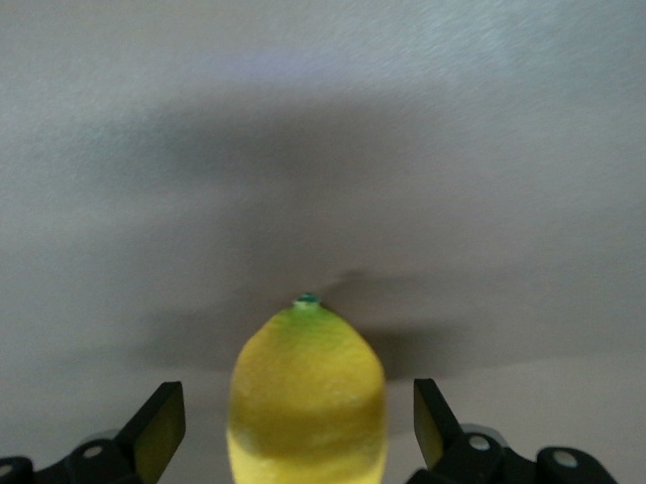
how far the lemon located at <308, 397> from gripper fingers
=> 3 centimetres
